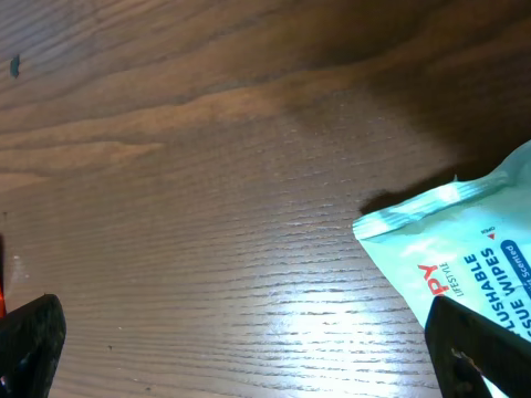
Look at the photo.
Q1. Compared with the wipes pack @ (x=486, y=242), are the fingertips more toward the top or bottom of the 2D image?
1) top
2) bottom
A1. 2) bottom

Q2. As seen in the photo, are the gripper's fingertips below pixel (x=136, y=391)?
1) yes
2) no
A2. 2) no

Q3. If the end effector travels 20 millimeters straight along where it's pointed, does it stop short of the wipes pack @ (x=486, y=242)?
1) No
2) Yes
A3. 2) Yes

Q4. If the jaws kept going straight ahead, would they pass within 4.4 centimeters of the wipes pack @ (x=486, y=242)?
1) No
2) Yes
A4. 1) No

